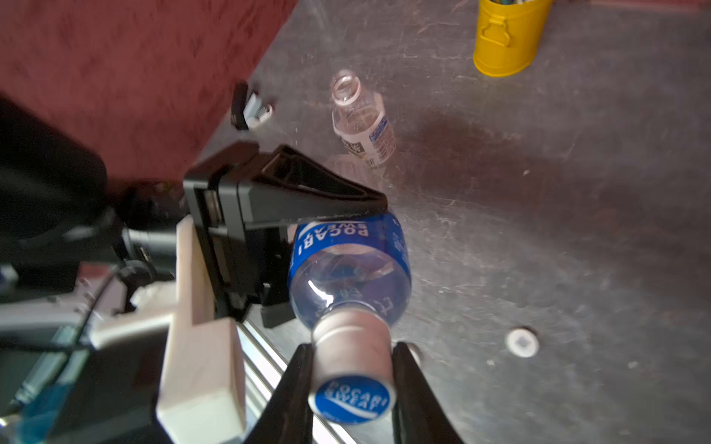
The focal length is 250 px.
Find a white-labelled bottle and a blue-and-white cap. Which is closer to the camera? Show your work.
White-labelled bottle: at (363, 123), depth ≈ 26.8 cm
Blue-and-white cap: at (351, 384), depth ≈ 7.7 cm
Compare the depths: 7.7 < 26.8
Answer: blue-and-white cap
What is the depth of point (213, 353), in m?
0.083
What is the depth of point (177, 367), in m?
0.078
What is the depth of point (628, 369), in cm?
27.2
